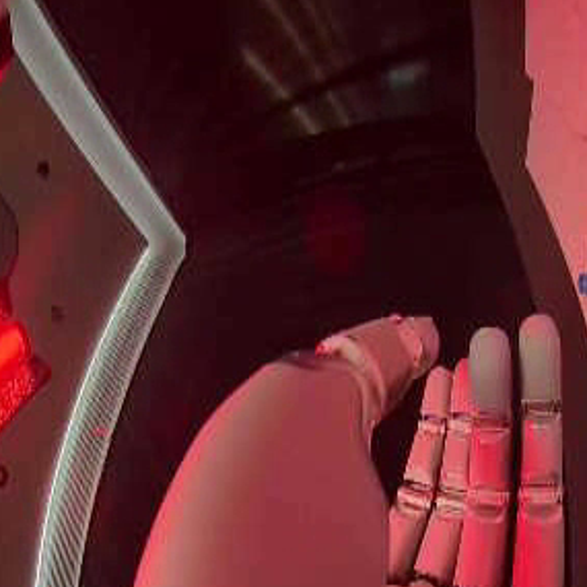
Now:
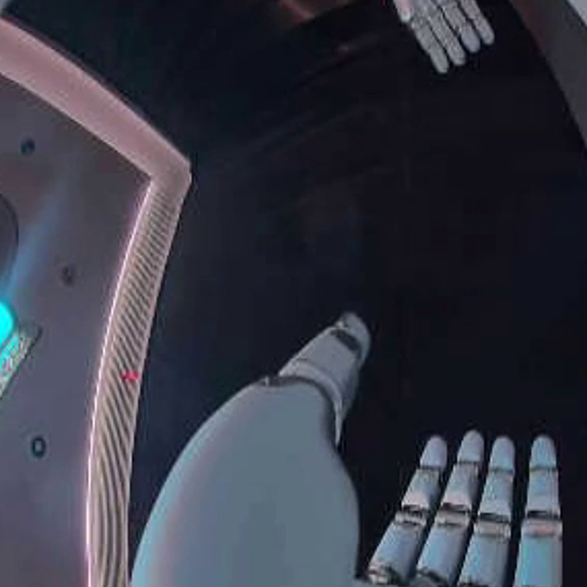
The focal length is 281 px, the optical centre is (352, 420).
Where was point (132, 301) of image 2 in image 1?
[113, 358]
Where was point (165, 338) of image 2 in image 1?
[142, 404]
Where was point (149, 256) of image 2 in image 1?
[135, 318]
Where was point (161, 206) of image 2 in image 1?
[154, 273]
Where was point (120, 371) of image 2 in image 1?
[92, 425]
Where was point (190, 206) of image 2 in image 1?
[180, 280]
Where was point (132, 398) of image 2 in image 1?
[100, 455]
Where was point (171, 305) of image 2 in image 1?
[151, 373]
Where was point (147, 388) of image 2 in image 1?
[116, 448]
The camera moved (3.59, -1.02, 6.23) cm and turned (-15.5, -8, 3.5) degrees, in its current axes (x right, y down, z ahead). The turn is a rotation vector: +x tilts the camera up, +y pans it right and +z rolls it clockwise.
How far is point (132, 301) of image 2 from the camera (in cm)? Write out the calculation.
Same point in image 1: (113, 358)
Lens distortion: too large to triangulate
Depth by eye ≈ 123.0 cm
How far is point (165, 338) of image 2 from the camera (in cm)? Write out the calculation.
Same point in image 1: (142, 404)
Lens distortion: too large to triangulate
Depth by eye ≈ 121.6 cm
